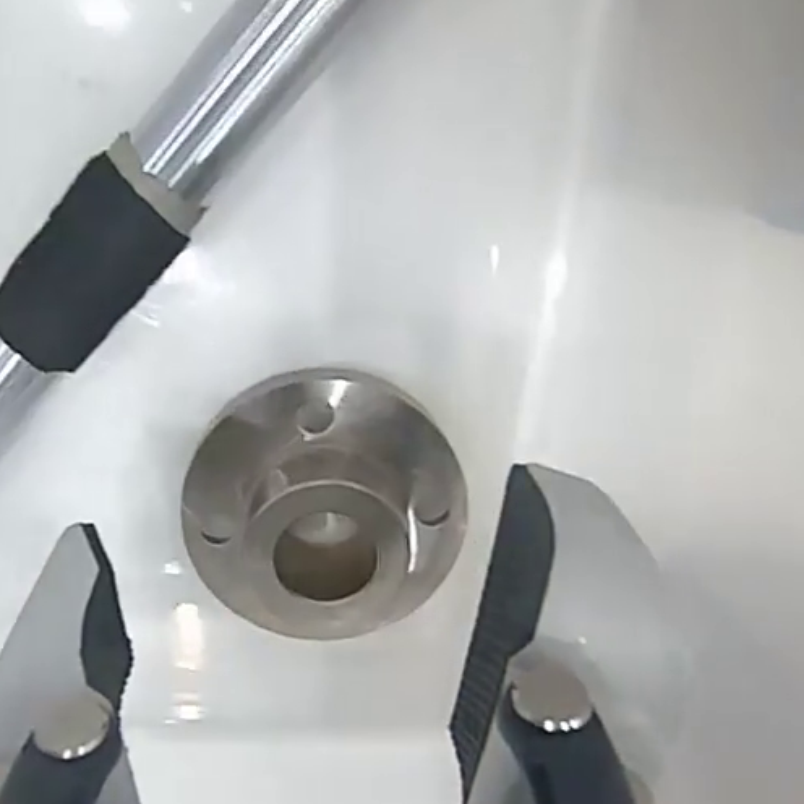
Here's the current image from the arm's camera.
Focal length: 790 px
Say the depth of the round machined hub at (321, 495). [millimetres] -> Approximately 158 mm.
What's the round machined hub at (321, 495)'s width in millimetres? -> Approximately 59 mm.
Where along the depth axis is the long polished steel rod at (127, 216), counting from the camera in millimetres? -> Approximately 128 mm.
